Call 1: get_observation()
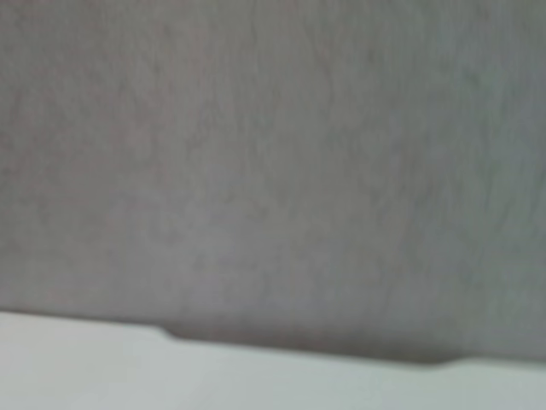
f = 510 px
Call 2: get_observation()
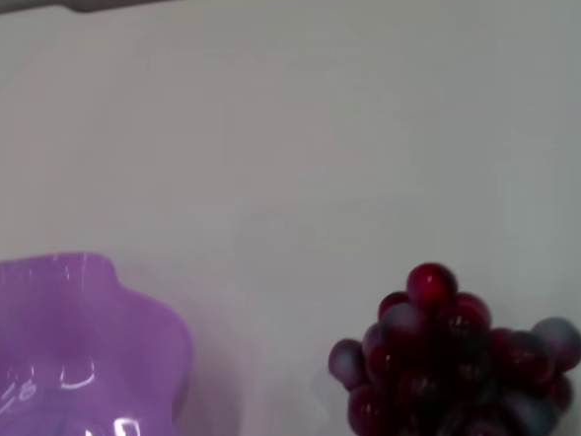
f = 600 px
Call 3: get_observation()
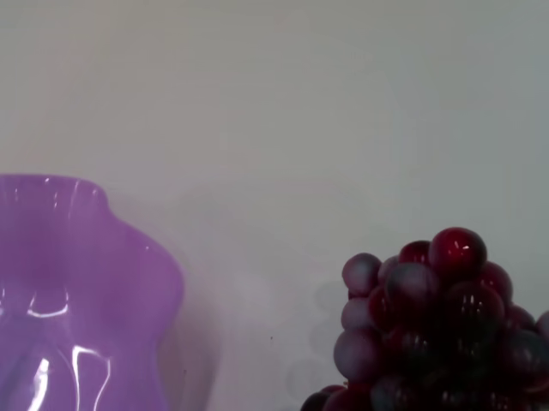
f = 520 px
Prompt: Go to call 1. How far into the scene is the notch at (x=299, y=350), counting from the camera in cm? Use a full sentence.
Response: The range from the camera to the notch at (x=299, y=350) is 66.7 cm.

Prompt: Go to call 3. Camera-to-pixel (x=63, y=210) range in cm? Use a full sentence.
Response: Relative to the camera, pixel (x=63, y=210) sits at a depth of 25.5 cm.

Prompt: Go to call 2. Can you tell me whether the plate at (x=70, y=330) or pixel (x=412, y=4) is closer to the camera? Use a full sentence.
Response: Weighing the plate at (x=70, y=330) against pixel (x=412, y=4) for camera distance, the nearer is the plate at (x=70, y=330).

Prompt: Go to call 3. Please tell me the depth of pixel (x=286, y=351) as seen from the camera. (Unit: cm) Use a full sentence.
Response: Along the camera's viewing axis, pixel (x=286, y=351) is 24.0 cm out.

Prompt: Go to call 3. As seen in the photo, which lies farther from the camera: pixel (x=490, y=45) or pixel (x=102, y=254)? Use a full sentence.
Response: Measured from the camera, the farther of pixel (x=490, y=45) and pixel (x=102, y=254) is pixel (x=490, y=45).

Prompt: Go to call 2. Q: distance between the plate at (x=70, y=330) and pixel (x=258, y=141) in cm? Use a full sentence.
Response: Pixel (x=258, y=141) lies at a distance from the plate at (x=70, y=330) of about 17.5 cm.

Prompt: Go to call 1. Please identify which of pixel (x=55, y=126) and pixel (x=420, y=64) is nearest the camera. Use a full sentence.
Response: Looking at pixel (x=55, y=126) and pixel (x=420, y=64), the camera sits closer to pixel (x=420, y=64).

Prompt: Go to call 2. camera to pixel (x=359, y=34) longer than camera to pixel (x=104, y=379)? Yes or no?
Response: Yes.

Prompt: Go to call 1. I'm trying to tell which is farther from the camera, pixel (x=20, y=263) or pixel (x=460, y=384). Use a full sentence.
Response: Of the pair pixel (x=20, y=263) and pixel (x=460, y=384), the one farther out is pixel (x=20, y=263).

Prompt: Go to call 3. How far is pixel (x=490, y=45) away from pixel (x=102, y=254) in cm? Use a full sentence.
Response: The estimated distance from pixel (x=102, y=254) to pixel (x=490, y=45) is 29.3 cm.

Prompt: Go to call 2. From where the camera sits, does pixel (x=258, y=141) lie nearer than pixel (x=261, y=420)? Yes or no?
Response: No.

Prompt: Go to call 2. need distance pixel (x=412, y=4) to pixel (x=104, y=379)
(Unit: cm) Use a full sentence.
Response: Measured in 3D, the distance from pixel (x=412, y=4) to pixel (x=104, y=379) is 34.6 cm.

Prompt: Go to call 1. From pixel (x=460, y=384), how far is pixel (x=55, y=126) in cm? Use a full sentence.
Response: The straight-line distance between pixel (x=460, y=384) and pixel (x=55, y=126) is 57.2 cm.

